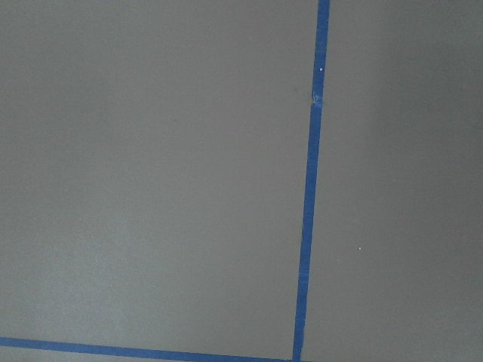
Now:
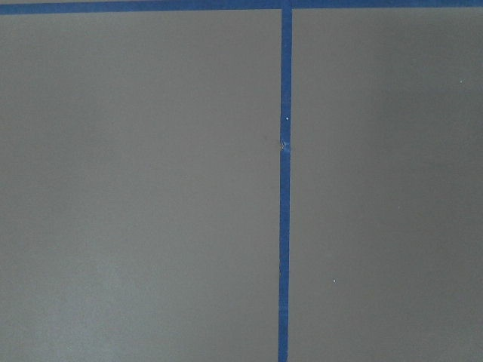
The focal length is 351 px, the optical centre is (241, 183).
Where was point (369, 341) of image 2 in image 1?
[391, 313]
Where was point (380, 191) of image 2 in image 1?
[416, 155]
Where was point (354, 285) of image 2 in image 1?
[380, 254]
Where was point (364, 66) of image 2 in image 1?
[410, 15]
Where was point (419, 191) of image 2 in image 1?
[459, 156]
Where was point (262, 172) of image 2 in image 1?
[289, 128]
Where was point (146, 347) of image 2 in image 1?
[156, 309]
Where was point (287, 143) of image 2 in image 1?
[319, 97]
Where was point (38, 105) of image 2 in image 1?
[49, 42]
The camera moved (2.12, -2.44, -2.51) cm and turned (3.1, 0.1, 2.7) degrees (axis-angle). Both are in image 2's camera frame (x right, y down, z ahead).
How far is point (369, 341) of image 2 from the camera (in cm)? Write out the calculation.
Same point in image 1: (391, 313)
Lens distortion: small
Without the rotation = (391, 313) rotated by (-3.1, -0.1, -2.7) degrees = (400, 328)
Shift in x = 400 - 369 = 31 px
Pixels from centre = 400 - 241 = 159 px
Depth = (focal length * move right - pixels from centre * move ahead) / shift = (351 * 2.12 - 159 * (-2.51)) / 31 = (744.12 - (-399.09)) / 31 = 1143.21 / 31 = 36.9 cm
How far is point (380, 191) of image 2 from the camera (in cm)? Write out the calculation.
Same point in image 1: (416, 155)
Lens distortion: small
Without the rotation = (416, 155) rotated by (-3.1, -0.1, -2.7) degrees = (414, 166)
Shift in x = 414 - 380 = 34 px
Pixels from centre = 414 - 241 = 173 px
Depth = (focal length * move right - pixels from centre * move ahead) / shift = (351 * 2.12 - 173 * (-2.51)) / 34 = (744.12 - (-434.23)) / 34 = 1178.35 / 34 = 34.7 cm
